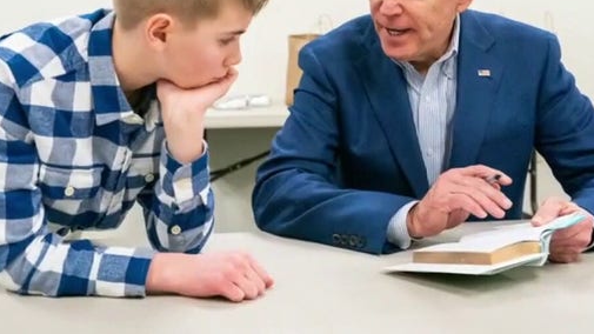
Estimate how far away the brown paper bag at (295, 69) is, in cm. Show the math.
Endpoints: (316, 33), (287, 106)
Real size ≈ 32.2 cm
Size in the image = √((316 - 287)² + (106 - 33)²) = 79 px
Focal length ≈ 750 px
Distance = focal length × real size / size in the image = 750 × 32.2 / 79 = 305.7 cm
